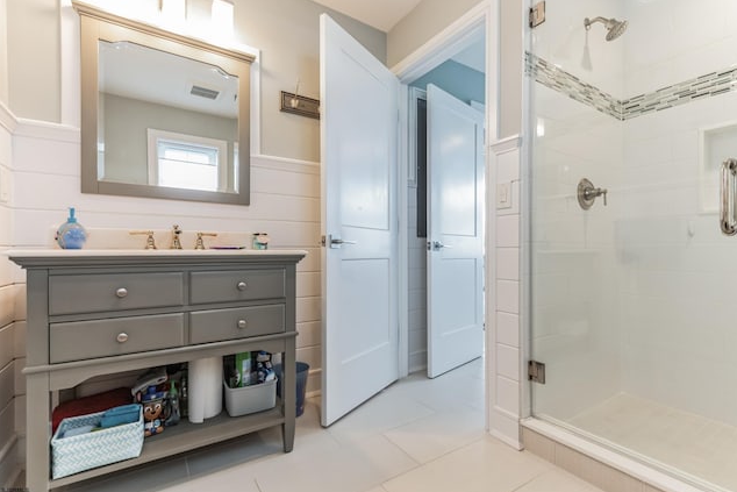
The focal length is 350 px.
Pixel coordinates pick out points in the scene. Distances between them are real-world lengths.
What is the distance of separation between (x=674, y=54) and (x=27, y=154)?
3162mm

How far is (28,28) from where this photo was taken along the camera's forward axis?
4.63ft

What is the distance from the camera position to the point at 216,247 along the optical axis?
1.75 m

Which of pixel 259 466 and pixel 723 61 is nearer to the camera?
pixel 259 466

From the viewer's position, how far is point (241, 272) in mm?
1399

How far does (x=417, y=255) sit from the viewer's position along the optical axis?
2.58 m

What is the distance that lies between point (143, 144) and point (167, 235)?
0.43m

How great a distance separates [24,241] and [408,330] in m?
2.11

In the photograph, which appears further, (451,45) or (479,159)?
(479,159)

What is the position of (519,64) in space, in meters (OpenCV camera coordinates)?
(0.69, -0.83, 1.59)

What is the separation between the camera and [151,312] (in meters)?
1.23

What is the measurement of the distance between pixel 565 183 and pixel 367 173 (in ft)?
3.43

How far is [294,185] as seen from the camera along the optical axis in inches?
80.0

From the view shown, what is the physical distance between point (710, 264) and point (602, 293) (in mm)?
501

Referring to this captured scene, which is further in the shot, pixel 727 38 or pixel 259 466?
pixel 727 38

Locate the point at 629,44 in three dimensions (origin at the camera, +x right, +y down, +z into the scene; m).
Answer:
(1.51, -1.17, 2.01)

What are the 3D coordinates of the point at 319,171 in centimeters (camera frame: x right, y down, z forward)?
(-30, -45, 212)

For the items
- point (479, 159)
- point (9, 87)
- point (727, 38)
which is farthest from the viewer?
point (479, 159)

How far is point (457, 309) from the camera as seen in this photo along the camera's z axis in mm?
2615

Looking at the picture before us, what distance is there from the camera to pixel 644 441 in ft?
4.83

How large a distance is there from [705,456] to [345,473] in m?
1.44

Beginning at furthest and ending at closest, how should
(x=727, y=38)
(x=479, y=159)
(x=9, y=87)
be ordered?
(x=479, y=159), (x=727, y=38), (x=9, y=87)

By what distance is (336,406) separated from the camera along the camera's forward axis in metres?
1.78
